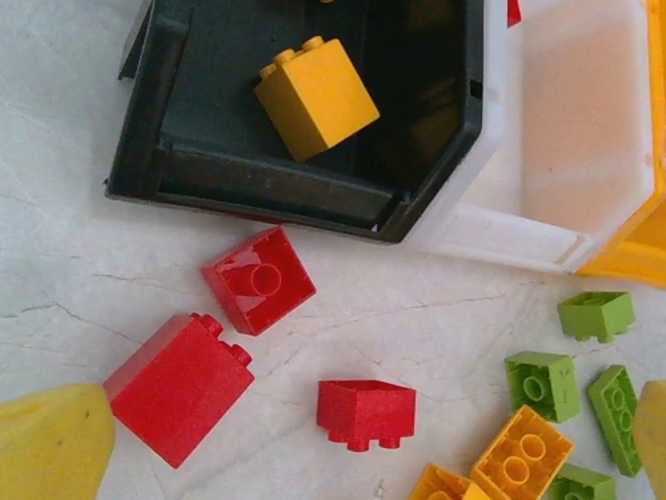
Q1. How should the black bin at [199, 144] be displaced, using the camera's left/right, up/down and forward/back directions, so that it sits where the green brick at [542, 383] is? [cm]
A1. 15.0 to the right, 11.5 down, 10.8 forward

Q2. Would the green brick at [542, 383] be narrow enough for fingers opened to 6.2 centimeters?
A2. Yes.

